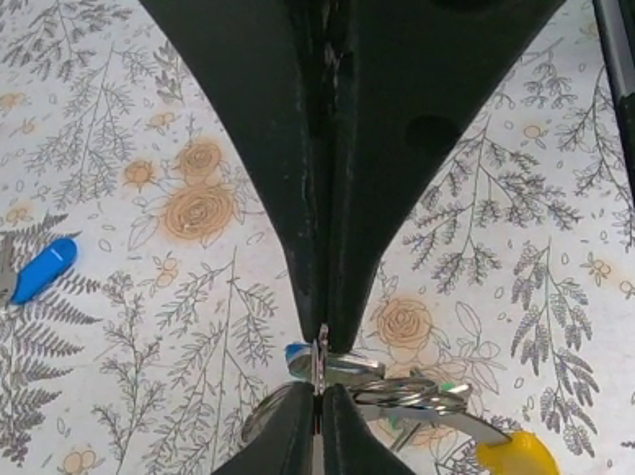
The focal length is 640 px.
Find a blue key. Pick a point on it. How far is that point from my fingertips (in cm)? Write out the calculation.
Where the fingertips would meet: at (312, 393), depth ~ 14.9 cm
Blue key: at (57, 257), depth ~ 36.0 cm
Forward = object depth - fingertip depth = 36.0 - 14.9 = 21.1 cm
Right of the fingertips ~ -15.0 cm
Down from the fingertips ~ -5.1 cm
Straight-line distance = sqrt(forward**2 + right**2 + down**2) = sqrt(21.1**2 + (-15.0)**2 + (-5.1)**2) = 26.4 cm
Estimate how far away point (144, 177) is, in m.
0.388
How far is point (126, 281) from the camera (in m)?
0.349
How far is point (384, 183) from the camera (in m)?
0.102
